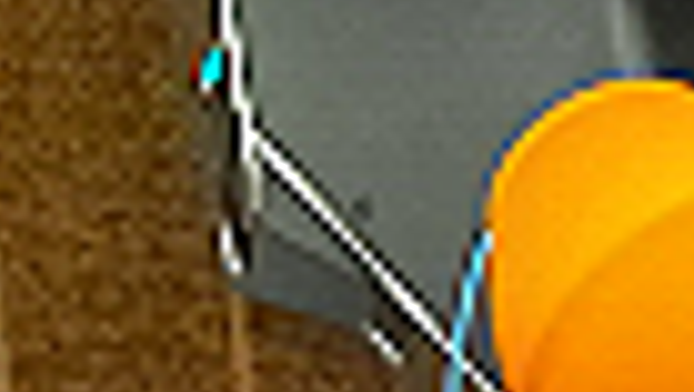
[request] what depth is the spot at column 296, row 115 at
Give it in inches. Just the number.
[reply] 17
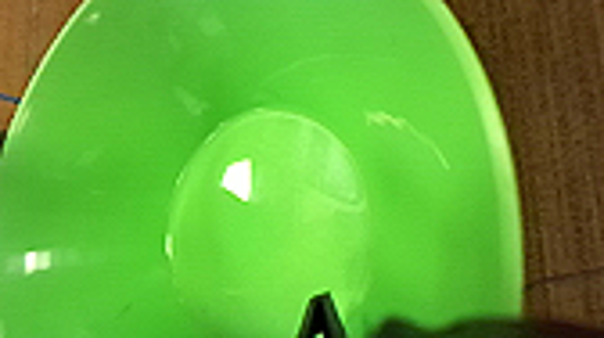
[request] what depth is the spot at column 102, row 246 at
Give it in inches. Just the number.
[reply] 8
